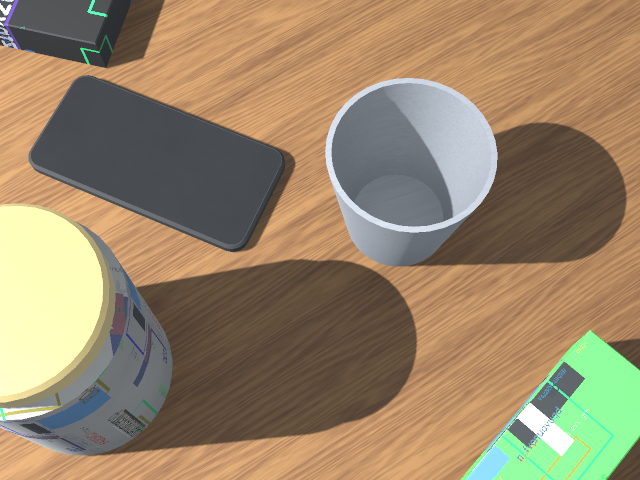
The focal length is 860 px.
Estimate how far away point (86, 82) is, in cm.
52.7
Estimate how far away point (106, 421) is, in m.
0.398
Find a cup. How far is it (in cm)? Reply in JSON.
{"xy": [408, 167], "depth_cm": 50.1}
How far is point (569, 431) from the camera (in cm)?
42.2
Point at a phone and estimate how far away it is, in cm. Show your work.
Location: (158, 162)
Edges: (51, 116), (266, 205)
Size in the image = sqrt((266 - 51)^2 + (205 - 116)^2) = 233 px
Real size: about 14.4 cm
Depth = focal length * real size / size in the image = 860 * 14.4 / 233 = 53.2 cm
